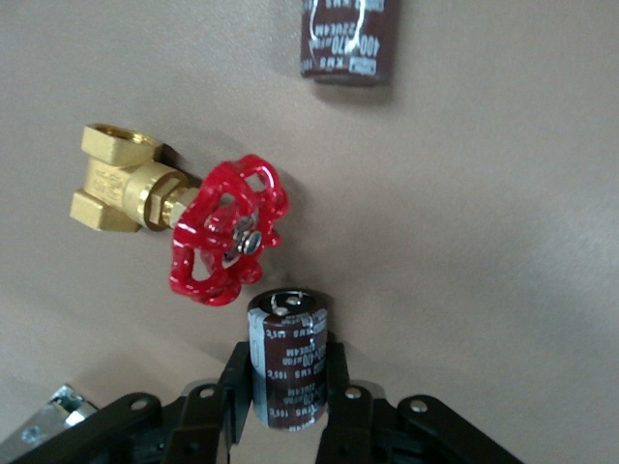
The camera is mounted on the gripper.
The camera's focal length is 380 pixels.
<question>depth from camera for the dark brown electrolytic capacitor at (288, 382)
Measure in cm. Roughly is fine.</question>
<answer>I'd say 13 cm.</answer>
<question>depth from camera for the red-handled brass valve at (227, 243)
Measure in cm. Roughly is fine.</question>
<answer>I'd say 11 cm.</answer>
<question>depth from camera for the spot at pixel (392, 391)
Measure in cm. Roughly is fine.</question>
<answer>I'd say 16 cm.</answer>
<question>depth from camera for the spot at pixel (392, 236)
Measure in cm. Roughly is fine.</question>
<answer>I'd say 14 cm.</answer>
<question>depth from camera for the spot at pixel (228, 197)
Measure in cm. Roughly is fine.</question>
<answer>I'd say 11 cm.</answer>
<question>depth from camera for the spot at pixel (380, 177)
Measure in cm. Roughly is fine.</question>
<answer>I'd say 14 cm.</answer>
